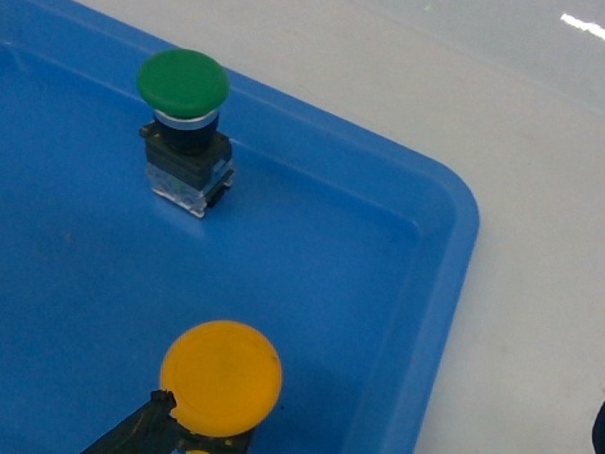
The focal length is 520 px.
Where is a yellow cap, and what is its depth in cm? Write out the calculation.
Location: (221, 372)
Edge pixels: (200, 324), (244, 432)
Span in pixels = √((244 − 200)² + (432 − 324)²) = 117 px
True span ≈ 3.7 cm
Depth = focal length × true span ÷ span in pixels = 520 × 3.7 ÷ 117 = 16.4 cm
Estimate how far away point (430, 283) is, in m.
0.254
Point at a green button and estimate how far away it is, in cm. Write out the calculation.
Location: (181, 82)
Edge pixels: (138, 84), (227, 84)
Span in pixels = 227 − 138 = 89 px
True span ≈ 3.6 cm
Depth = focal length × true span ÷ span in pixels = 520 × 3.6 ÷ 89 = 21.0 cm
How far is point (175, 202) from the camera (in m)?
0.269
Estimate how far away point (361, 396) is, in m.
0.246
